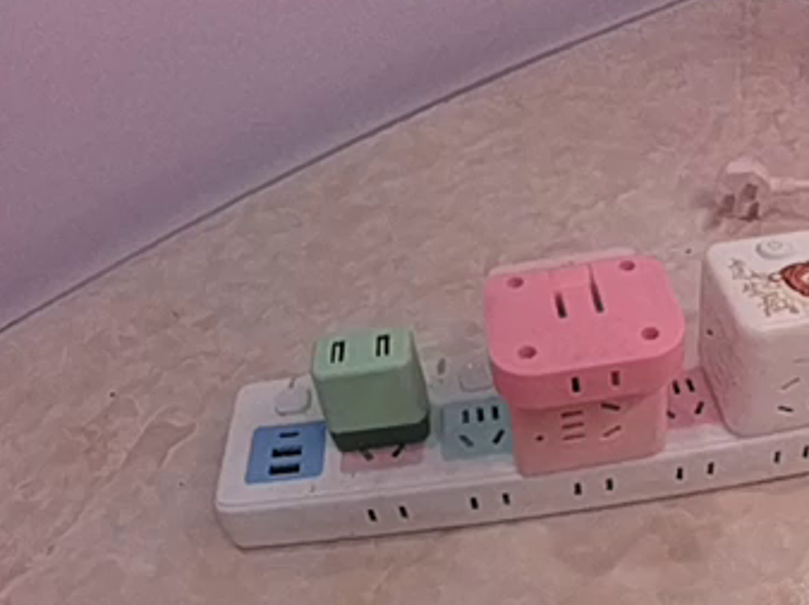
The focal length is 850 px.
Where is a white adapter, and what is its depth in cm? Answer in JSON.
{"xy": [788, 314], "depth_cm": 28.6}
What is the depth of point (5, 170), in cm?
51.3
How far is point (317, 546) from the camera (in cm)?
35.3
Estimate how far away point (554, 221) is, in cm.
51.7
